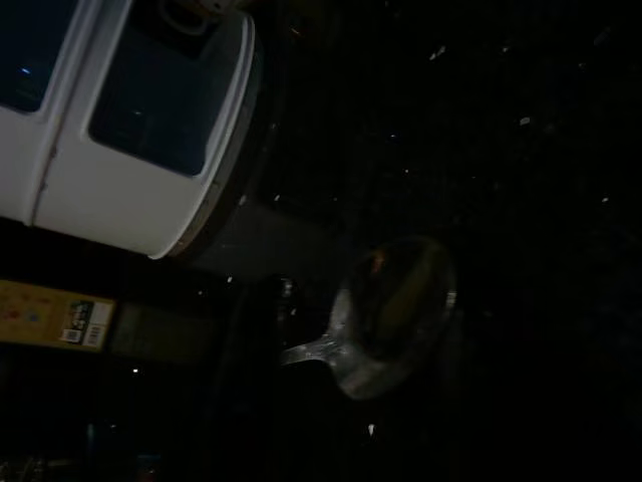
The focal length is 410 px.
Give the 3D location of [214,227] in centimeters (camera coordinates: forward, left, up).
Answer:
(32.2, 8.5, 0.9)

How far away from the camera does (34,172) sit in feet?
0.84

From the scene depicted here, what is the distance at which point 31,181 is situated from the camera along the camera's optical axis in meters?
0.26

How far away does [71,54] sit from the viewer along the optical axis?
0.24m

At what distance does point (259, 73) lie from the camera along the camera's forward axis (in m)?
0.31

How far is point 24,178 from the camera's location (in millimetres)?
258

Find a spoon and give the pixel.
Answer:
[387, 312]

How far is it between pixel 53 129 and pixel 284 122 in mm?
138

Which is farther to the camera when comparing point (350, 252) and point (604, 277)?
point (350, 252)

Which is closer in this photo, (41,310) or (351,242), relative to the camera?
(351,242)

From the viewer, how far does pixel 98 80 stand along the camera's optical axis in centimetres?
24.5

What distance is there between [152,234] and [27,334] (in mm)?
269

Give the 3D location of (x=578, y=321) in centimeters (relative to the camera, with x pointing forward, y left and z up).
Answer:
(8.2, -5.2, -1.7)

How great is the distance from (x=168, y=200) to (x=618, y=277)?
0.912 feet

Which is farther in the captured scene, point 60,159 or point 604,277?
point 60,159

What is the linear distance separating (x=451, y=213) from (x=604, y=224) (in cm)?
4.1

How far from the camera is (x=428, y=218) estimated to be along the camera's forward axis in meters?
0.12

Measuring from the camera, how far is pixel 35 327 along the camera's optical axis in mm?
463
